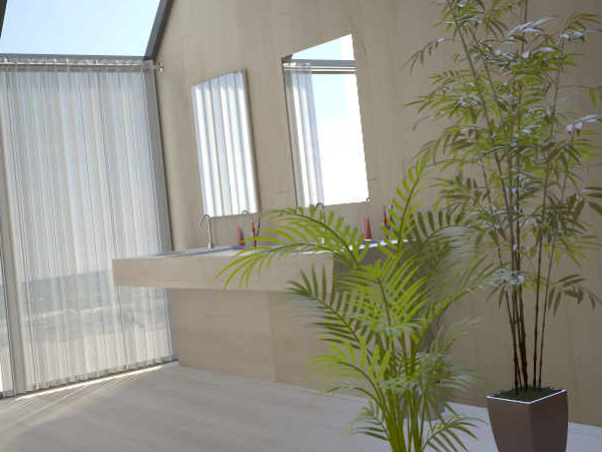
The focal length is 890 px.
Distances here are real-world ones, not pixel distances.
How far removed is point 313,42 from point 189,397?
2.08m

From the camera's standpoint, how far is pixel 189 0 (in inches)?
230

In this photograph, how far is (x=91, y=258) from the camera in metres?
5.93

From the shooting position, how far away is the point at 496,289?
2901 mm

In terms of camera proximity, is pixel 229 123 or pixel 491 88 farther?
pixel 229 123

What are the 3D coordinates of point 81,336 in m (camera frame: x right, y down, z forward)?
(-1.39, 0.70, 5.85)

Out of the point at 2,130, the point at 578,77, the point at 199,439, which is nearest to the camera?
the point at 578,77

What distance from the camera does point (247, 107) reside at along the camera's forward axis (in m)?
5.36

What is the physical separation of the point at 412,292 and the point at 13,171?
12.4 ft

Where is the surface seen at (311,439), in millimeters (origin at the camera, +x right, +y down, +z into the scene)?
(46, 909, 3855)

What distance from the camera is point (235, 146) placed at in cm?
550

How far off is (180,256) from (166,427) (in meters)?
1.16

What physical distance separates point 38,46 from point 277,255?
1260 cm

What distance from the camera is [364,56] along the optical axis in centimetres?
444

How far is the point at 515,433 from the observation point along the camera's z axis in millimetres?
3010

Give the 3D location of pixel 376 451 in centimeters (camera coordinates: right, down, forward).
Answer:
(30, 89, 355)

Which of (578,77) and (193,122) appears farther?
(193,122)

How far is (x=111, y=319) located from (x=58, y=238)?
634mm

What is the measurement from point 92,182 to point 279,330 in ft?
5.80

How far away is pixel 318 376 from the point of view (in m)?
4.82

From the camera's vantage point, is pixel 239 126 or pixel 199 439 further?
pixel 239 126

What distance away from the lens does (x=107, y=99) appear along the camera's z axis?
6.02 meters

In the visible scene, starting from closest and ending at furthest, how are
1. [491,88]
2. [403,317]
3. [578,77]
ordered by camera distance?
[403,317], [491,88], [578,77]
